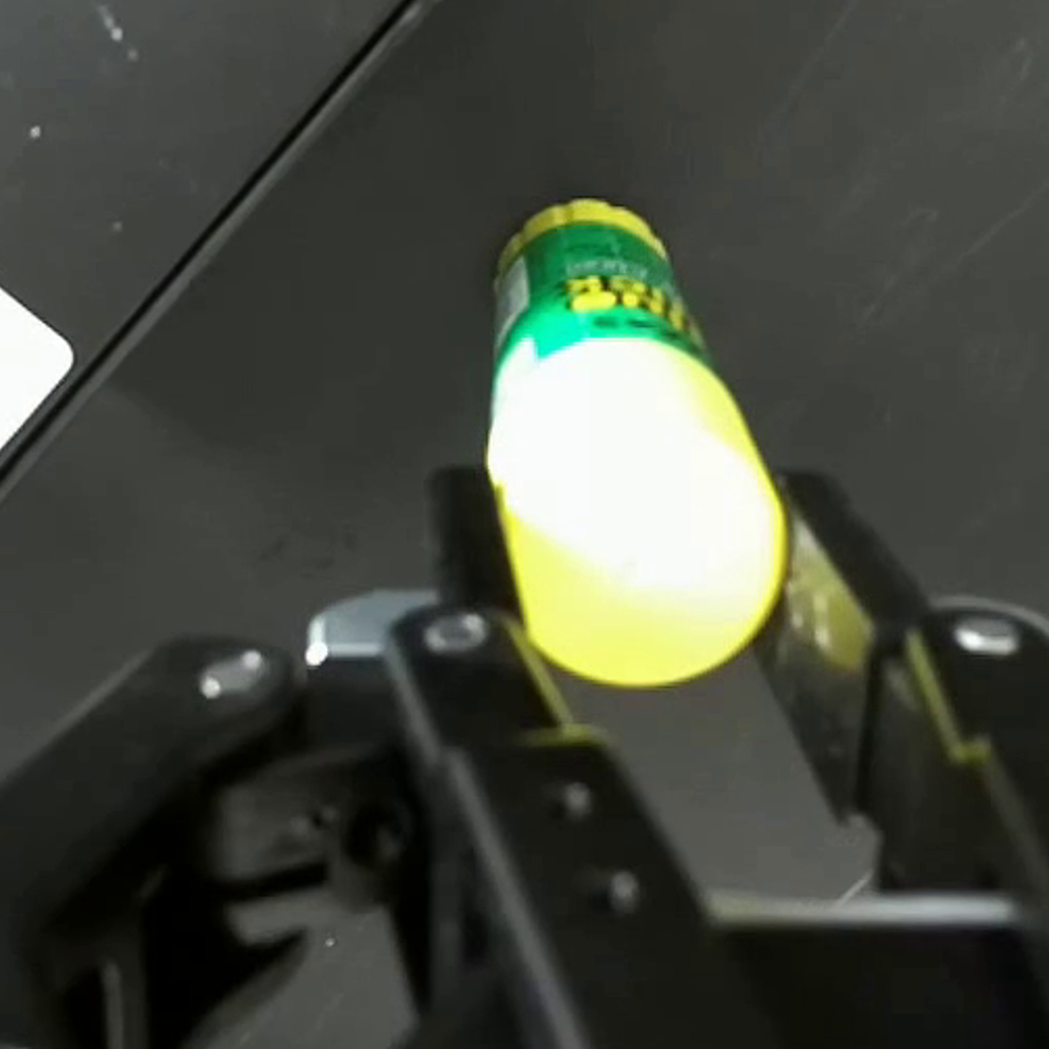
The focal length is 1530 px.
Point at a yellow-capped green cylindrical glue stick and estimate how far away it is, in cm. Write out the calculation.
Location: (639, 503)
Endpoints: (490, 474), (737, 413)
Size in pixels = √((737 - 490)² + (474 - 413)²) = 254 px
Real size ≈ 2.7 cm
Distance = focal length · real size / size in pixels = 1530 · 2.7 / 254 = 16.3 cm
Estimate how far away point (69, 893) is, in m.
0.10
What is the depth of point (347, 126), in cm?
25.8
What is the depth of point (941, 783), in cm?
11.8
